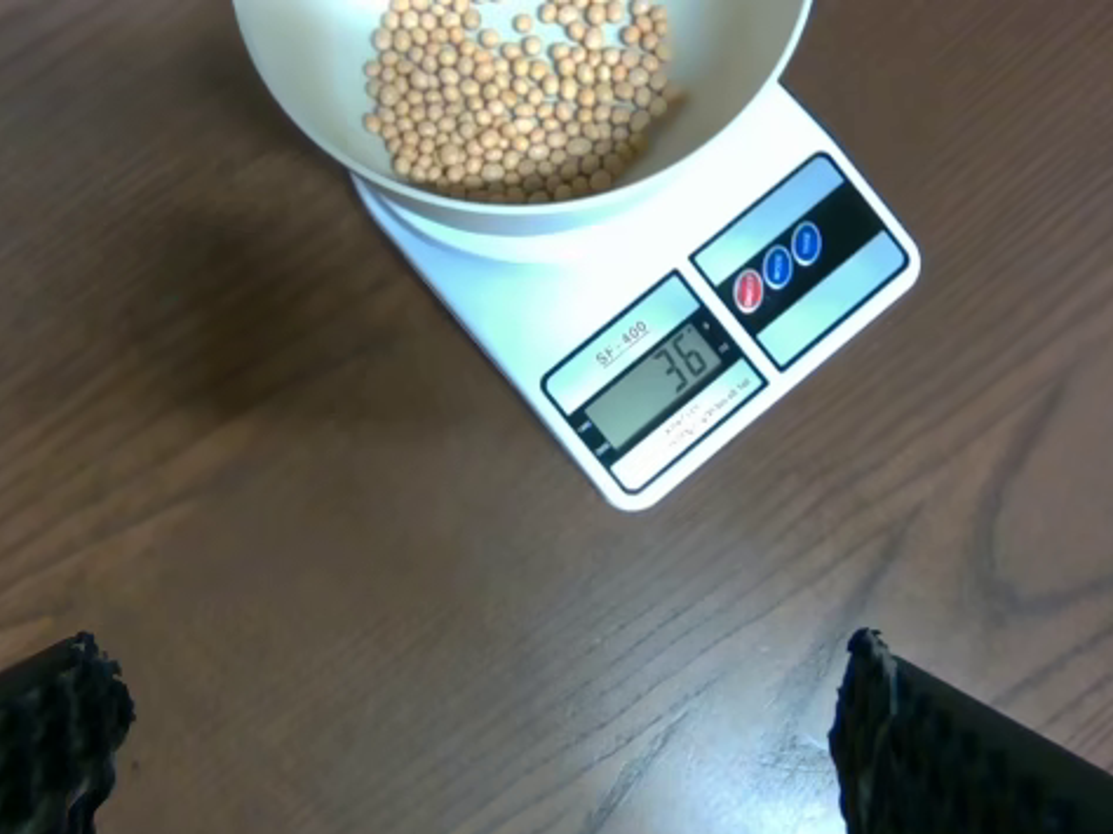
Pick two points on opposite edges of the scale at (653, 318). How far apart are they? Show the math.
Actual size ≈ 15.3 cm
Edge pixels: (488, 354), (794, 101)
Apparent size = sqrt((794 - 488)^2 + (354 - 101)^2) = 397 px
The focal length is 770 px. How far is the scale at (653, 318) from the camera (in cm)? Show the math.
Distance from the camera = focal length * actual size / apparent size = 770 * 15.3 / 397 = 29.7 cm
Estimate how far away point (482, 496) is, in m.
0.298
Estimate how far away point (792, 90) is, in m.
0.314
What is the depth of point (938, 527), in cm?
28.9
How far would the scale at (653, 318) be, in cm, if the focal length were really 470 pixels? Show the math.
Distance from the camera = focal length * actual size / apparent size = 470 * 15.3 / 397 = 18.1 cm
